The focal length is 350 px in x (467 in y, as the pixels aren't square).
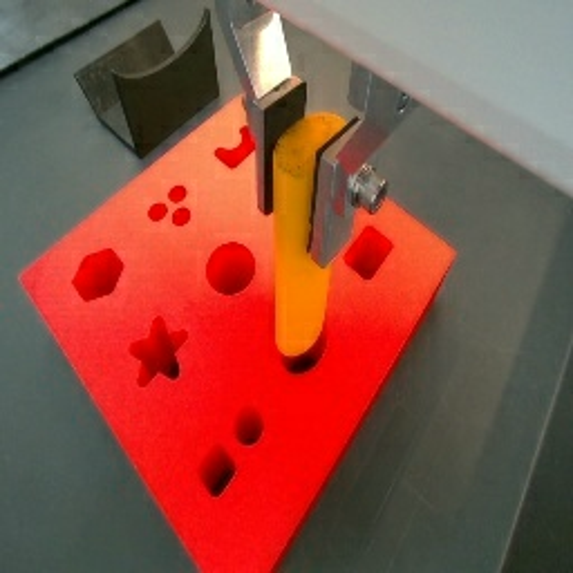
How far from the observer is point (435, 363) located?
0.901 feet

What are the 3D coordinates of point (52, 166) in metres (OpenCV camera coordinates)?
(-0.245, -0.099, 0.374)

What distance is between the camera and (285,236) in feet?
0.460

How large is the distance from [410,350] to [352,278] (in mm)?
75

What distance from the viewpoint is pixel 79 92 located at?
43.3cm

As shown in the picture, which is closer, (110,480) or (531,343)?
(110,480)

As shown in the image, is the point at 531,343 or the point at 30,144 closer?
the point at 531,343

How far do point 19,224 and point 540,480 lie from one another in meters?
0.463

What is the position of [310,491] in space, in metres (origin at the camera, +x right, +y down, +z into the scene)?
(0.016, 0.082, 0.189)

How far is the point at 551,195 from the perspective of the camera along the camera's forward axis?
35.3 centimetres

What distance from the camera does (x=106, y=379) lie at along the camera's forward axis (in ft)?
0.708

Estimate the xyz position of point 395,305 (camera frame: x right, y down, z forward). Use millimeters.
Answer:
(79, 9, 240)

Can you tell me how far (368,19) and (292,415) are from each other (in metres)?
0.170

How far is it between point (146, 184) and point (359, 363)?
201 millimetres

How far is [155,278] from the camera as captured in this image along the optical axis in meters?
0.249

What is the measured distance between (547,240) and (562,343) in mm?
85

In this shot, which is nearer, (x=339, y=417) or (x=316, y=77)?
(x=339, y=417)

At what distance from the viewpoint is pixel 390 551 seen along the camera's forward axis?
0.219 meters

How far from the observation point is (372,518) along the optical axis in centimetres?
22.7

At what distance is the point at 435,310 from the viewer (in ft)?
0.970

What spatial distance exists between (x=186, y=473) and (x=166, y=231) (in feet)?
0.449

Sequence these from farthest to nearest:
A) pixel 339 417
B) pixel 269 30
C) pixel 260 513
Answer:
pixel 339 417 → pixel 260 513 → pixel 269 30

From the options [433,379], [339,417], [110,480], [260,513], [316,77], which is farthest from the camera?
[316,77]
